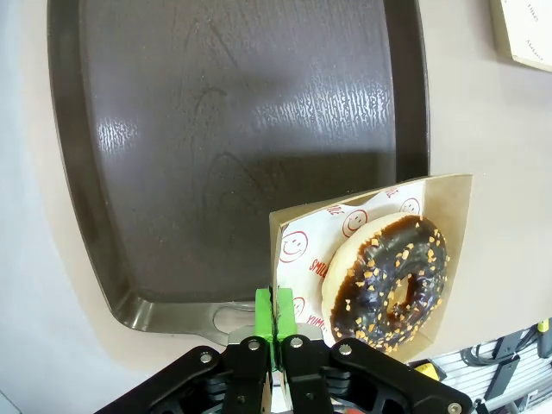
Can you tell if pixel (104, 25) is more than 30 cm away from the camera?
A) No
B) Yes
A
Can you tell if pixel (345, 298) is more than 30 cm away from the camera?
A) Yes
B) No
B
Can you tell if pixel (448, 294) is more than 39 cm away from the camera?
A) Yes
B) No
B
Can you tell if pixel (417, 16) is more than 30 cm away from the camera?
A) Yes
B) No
B
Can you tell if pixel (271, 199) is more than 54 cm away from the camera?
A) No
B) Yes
A
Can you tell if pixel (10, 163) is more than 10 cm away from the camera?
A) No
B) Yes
B
